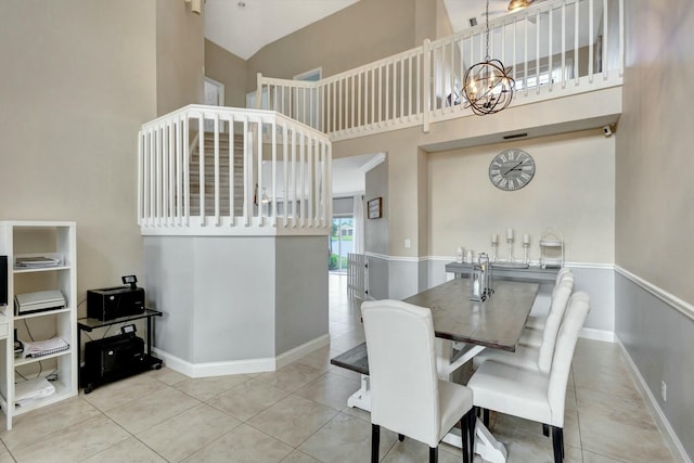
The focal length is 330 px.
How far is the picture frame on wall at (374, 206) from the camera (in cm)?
556.4
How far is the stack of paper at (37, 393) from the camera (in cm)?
241.4
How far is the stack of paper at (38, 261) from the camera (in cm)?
252.3
